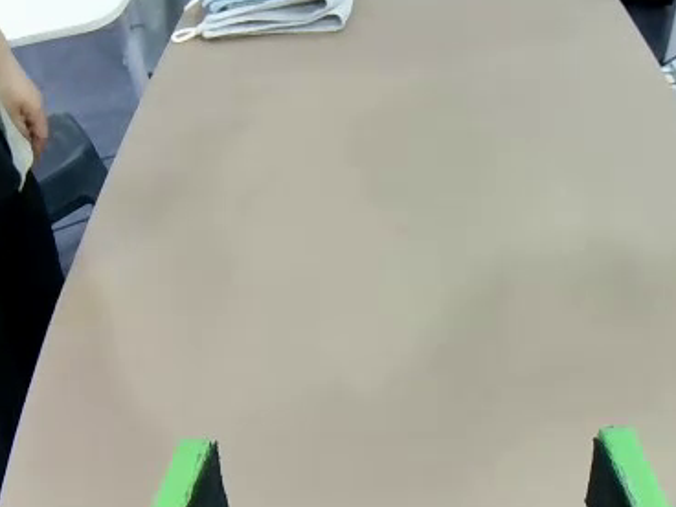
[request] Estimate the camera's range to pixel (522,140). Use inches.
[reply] 24.2
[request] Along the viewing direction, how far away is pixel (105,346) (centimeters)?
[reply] 49.9
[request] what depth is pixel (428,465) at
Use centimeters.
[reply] 40.8
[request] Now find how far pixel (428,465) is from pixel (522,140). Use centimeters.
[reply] 34.2
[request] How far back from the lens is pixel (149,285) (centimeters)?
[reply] 53.7
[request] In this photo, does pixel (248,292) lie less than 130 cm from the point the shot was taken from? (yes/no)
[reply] yes
